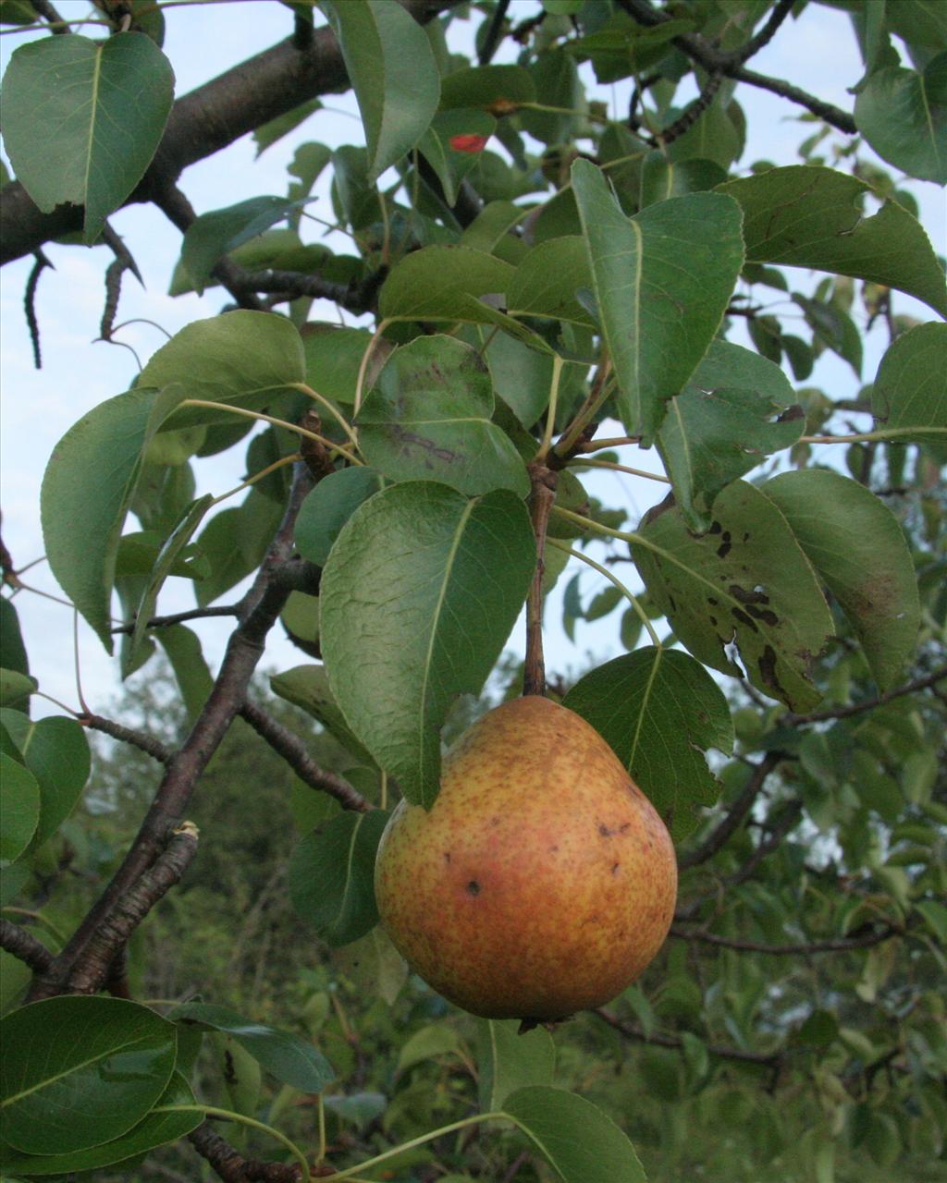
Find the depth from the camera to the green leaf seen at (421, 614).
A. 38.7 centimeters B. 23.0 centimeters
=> A
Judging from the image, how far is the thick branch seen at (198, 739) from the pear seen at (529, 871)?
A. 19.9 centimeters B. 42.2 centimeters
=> A
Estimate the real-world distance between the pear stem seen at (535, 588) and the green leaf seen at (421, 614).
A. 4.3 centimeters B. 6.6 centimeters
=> A
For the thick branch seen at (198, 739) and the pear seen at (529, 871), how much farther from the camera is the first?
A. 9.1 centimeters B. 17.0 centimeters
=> B
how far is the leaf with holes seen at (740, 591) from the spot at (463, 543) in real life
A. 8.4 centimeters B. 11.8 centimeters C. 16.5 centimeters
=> A
